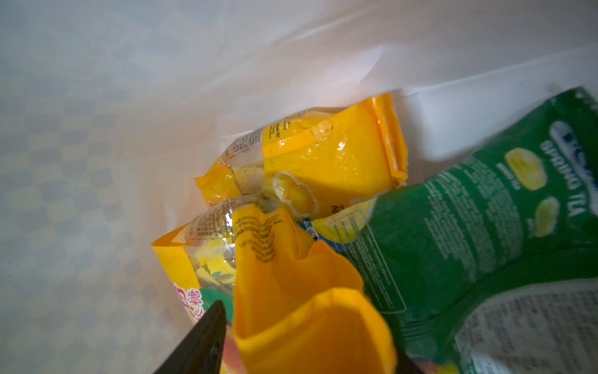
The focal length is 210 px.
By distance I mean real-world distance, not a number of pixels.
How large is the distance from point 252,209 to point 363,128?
0.071 m

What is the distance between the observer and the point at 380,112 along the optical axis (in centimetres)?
10.5

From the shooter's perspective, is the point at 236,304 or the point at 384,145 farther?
the point at 384,145

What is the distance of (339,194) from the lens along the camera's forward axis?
12.4cm

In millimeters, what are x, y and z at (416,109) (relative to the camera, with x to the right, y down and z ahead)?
(65, -37, 106)

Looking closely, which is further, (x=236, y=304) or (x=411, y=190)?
(x=411, y=190)

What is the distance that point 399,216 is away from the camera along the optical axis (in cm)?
9.6

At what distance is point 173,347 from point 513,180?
24.3 centimetres

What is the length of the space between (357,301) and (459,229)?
0.055m

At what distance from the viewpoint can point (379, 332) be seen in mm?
71

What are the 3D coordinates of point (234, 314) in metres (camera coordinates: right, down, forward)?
(-0.020, 0.043, 0.076)

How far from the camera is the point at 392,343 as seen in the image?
69 mm

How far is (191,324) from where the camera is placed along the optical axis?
0.604 ft

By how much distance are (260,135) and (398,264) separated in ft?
0.356

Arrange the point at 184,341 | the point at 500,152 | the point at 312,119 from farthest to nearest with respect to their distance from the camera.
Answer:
the point at 312,119 > the point at 500,152 > the point at 184,341

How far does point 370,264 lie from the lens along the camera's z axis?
94 millimetres

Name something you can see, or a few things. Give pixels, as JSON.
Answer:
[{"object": "yellow-orange plastic packet", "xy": [307, 308]}]

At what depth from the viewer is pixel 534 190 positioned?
86mm
